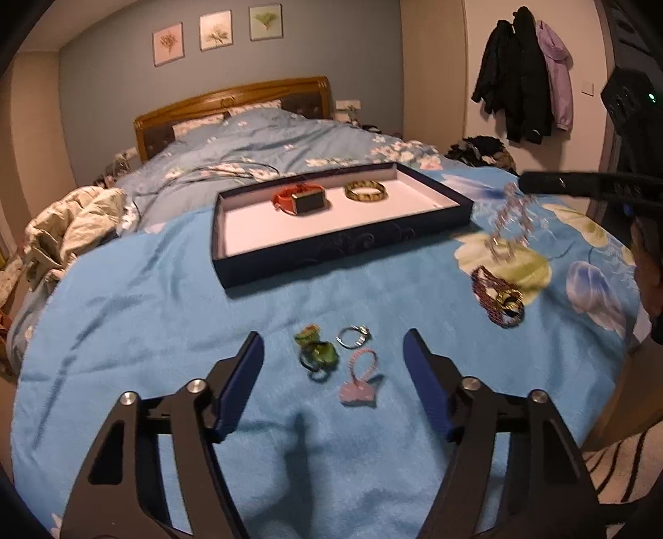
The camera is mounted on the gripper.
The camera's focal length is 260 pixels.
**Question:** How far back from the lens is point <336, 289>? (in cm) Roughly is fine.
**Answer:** 21 centimetres

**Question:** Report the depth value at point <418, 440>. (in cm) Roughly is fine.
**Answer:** 11 centimetres

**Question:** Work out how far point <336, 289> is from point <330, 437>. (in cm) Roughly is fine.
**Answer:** 12 centimetres

